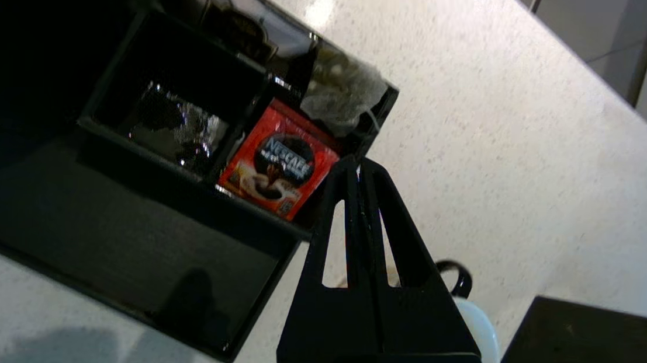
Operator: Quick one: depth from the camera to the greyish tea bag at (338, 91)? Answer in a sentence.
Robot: The greyish tea bag at (338, 91) has a depth from the camera of 9.7 inches.
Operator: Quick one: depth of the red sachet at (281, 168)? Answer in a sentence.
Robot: The red sachet at (281, 168) has a depth from the camera of 11.2 inches.
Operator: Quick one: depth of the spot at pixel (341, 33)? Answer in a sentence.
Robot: The spot at pixel (341, 33) has a depth from the camera of 14.2 inches.
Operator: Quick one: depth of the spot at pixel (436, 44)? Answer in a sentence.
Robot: The spot at pixel (436, 44) has a depth from the camera of 15.9 inches.
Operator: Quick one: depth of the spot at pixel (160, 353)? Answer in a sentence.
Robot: The spot at pixel (160, 353) has a depth from the camera of 11.2 inches.
